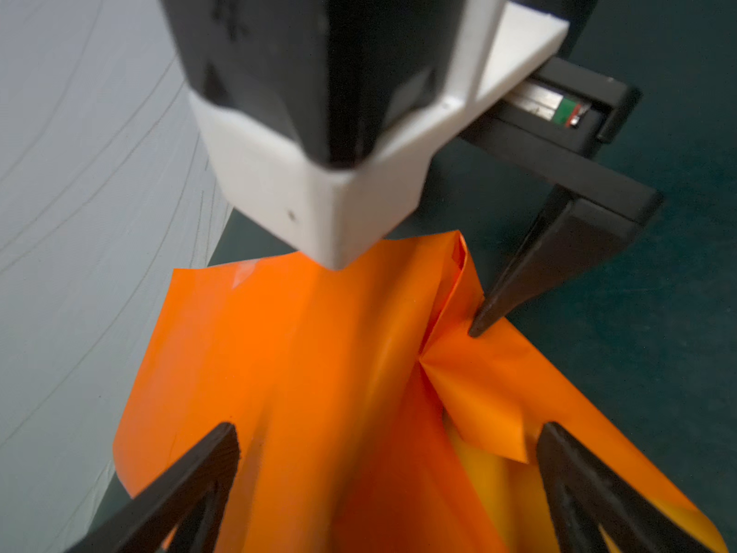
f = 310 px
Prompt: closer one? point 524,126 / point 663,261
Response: It's point 524,126.

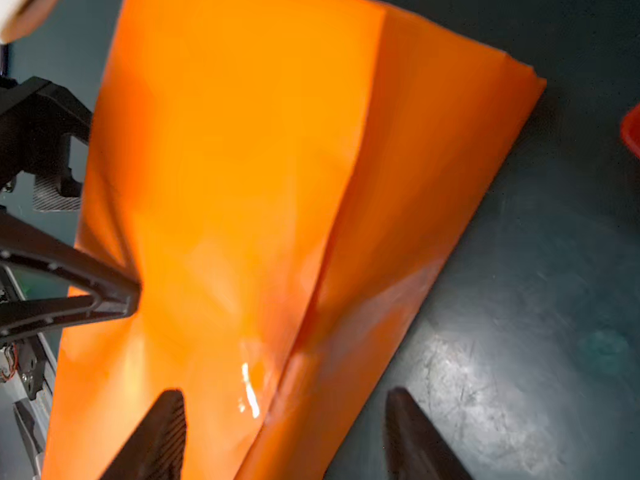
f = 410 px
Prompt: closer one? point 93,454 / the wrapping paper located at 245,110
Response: It's the wrapping paper located at 245,110.

